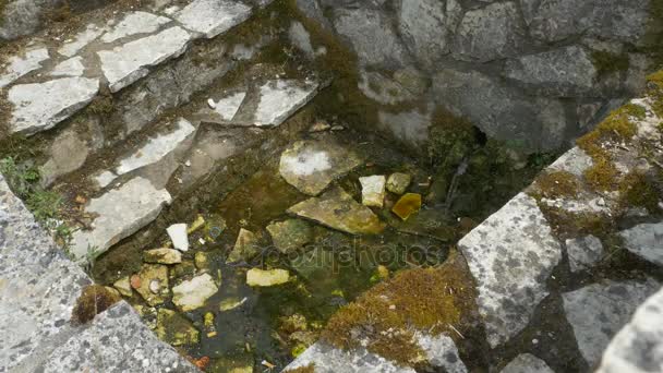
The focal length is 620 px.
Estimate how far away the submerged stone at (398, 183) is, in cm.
345.9
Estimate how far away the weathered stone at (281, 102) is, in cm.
361.5
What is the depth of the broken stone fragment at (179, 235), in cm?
318.9
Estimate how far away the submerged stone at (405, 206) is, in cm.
334.8
